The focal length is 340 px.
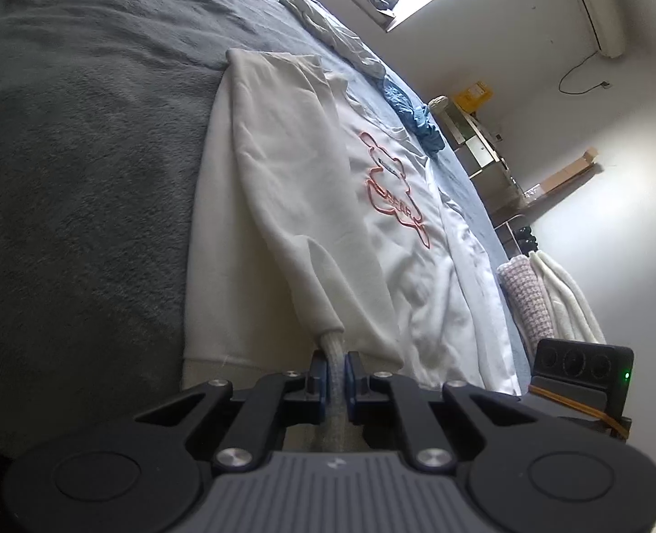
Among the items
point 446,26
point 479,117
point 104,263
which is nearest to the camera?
point 104,263

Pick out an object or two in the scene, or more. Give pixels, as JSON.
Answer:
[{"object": "cream sweatshirt", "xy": [377, 260]}]

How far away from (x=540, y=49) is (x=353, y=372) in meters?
3.01

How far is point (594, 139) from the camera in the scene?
1.76 metres

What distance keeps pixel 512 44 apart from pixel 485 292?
8.124 feet

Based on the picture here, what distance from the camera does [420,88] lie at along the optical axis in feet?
7.22

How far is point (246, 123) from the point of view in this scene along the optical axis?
23.6cm

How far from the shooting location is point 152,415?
2.76 inches

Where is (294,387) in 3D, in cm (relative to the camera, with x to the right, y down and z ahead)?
(-1.1, 3.8, 10.2)

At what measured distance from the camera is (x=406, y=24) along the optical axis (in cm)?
183.3

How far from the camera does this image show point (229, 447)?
61 mm

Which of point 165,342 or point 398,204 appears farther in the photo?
point 398,204

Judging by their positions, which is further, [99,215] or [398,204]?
[398,204]

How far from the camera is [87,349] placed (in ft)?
0.35

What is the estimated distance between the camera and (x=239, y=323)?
0.521 ft

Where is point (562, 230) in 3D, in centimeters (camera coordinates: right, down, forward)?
(153.3, -25.0, 182.6)

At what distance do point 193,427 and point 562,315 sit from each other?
0.70 meters

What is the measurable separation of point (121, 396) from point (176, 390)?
2.6cm
